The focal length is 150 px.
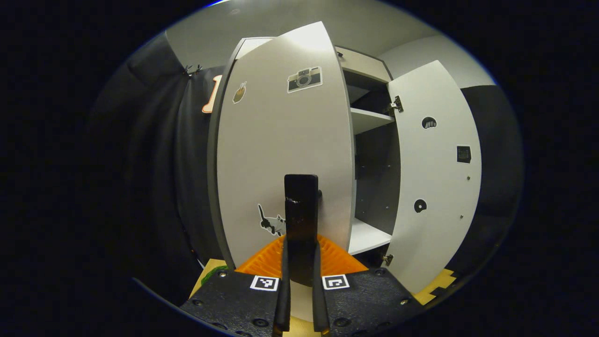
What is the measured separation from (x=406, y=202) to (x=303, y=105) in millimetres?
415

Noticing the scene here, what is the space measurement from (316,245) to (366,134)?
1.898 ft

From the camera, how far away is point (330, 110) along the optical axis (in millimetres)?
136

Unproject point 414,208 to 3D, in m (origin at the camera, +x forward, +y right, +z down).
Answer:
(0.315, 0.321, 0.119)

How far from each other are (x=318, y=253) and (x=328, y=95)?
0.165 meters

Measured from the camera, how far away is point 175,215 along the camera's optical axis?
0.552 meters

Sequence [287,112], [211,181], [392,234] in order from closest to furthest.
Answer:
[287,112] → [211,181] → [392,234]

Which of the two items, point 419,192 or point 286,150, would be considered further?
point 419,192

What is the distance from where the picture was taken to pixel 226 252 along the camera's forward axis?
0.877 ft

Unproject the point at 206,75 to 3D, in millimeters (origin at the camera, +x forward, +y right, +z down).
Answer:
(603, -574, -668)

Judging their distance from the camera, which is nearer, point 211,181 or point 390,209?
point 211,181

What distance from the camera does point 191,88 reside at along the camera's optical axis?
1.933 ft

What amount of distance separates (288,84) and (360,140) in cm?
53.1

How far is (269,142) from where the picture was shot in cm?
17.5

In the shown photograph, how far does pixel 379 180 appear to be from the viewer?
1.635 ft

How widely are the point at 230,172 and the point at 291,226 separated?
0.559 feet

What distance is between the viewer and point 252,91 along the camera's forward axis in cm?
19.7

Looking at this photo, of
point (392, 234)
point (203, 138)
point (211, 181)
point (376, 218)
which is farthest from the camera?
point (203, 138)

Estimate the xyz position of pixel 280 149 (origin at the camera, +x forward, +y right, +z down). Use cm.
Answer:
(16.6, -2.2, -2.8)

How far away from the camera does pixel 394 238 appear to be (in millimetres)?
377

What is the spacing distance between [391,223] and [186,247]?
3.319 ft

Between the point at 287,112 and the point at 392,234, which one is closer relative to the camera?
the point at 287,112

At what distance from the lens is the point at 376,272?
57 millimetres
